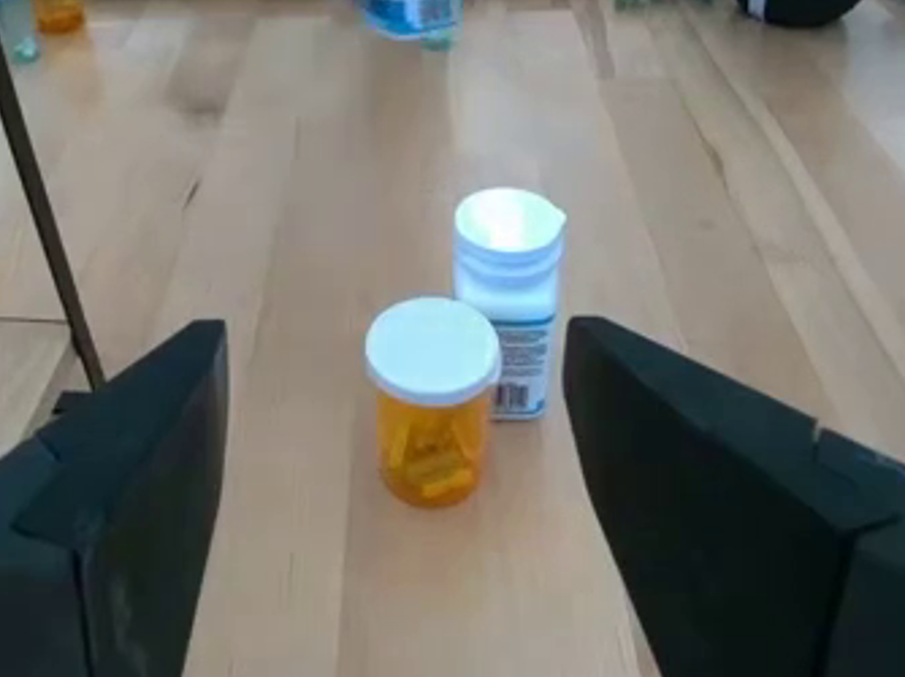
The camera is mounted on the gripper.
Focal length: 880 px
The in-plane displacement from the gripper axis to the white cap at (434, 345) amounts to 0.02m to the right and 0.09m down.
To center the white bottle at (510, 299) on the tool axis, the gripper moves 0.05m to the right and 0.08m down.
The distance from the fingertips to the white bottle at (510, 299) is 0.21m.
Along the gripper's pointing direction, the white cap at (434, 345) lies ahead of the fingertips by 0.16m.
